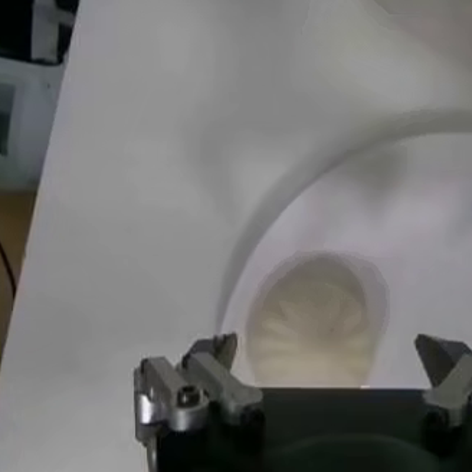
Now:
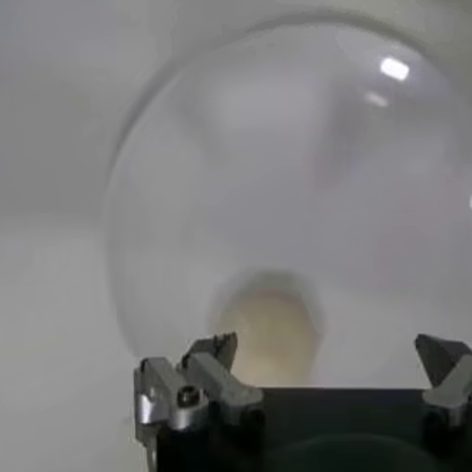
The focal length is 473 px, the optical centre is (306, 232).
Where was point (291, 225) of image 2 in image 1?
[437, 330]
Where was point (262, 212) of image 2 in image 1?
[402, 318]
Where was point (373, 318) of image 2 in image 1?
out of view
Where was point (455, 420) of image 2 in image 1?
on the gripper
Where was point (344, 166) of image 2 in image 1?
out of view
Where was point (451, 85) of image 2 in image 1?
out of view
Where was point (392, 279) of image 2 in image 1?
out of view
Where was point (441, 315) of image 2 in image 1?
out of view
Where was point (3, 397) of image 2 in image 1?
out of view
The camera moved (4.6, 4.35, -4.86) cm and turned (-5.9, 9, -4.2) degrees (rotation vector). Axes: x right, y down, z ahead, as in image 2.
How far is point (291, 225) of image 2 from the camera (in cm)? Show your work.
In image 1: (437, 330)
Lens distortion: small
With the camera's turn undone = (437, 330) rotated by (5.9, -9, 4.2) degrees = (353, 284)
Disparity in x = 353 - 291 = 62 px
Pixels from centre = 353 - 306 = 47 px
Depth = (focal length * move right - pixels from centre * move ahead) / disparity = (473 * 4.6 - 47 * (-4.86)) / 62 = (2175.8 - (-228.42)) / 62 = 2404.22 / 62 = 38.8 cm
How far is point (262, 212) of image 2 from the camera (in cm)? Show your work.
In image 1: (402, 318)
Lens distortion: small
With the camera's turn undone = (402, 318) rotated by (5.9, -9, 4.2) degrees = (321, 271)
Disparity in x = 321 - 262 = 59 px
Pixels from centre = 321 - 306 = 15 px
Depth = (focal length * move right - pixels from centre * move ahead) / disparity = (473 * 4.6 - 15 * (-4.86)) / 59 = (2175.8 - (-72.9)) / 59 = 2248.7 / 59 = 38.1 cm
